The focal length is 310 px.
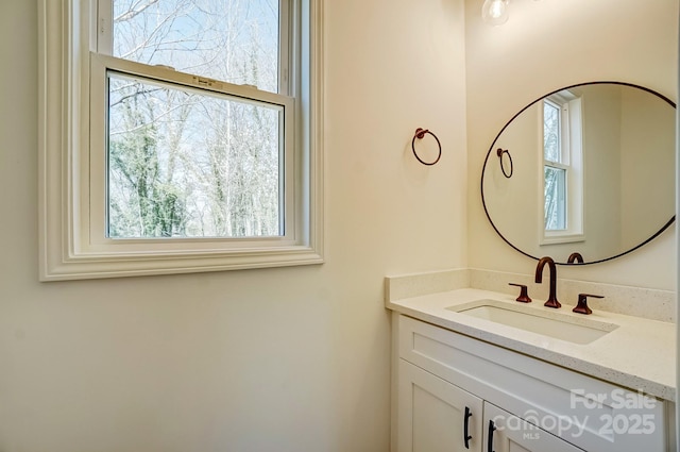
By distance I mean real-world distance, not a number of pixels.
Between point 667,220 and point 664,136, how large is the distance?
0.97 feet

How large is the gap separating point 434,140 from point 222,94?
39.2 inches

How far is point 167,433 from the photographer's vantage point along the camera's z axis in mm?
949

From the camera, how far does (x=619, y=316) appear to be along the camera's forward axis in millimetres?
1149

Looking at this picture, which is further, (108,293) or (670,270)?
(670,270)

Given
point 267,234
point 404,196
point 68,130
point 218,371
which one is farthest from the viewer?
point 404,196

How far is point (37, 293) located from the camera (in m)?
0.79

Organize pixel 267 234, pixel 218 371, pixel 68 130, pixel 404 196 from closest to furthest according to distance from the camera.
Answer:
pixel 68 130 < pixel 218 371 < pixel 267 234 < pixel 404 196

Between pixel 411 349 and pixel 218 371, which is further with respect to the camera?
pixel 411 349

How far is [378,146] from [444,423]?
3.66 ft

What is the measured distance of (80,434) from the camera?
0.84 meters

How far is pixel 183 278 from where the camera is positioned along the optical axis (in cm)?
97

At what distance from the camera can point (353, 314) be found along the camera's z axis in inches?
51.2

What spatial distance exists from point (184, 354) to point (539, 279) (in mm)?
1307

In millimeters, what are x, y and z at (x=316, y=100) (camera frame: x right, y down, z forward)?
(-92, -485, 1201)

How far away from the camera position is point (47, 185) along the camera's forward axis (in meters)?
0.79

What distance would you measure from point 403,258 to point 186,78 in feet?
3.65

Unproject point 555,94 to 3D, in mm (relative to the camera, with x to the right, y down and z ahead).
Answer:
(943, -577, 1360)

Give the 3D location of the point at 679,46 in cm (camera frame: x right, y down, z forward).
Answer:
(48, -25, 44)

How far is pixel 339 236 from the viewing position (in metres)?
1.27

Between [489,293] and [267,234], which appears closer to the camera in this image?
[267,234]

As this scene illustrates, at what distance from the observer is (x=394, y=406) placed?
4.47 feet

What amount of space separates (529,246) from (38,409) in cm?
181
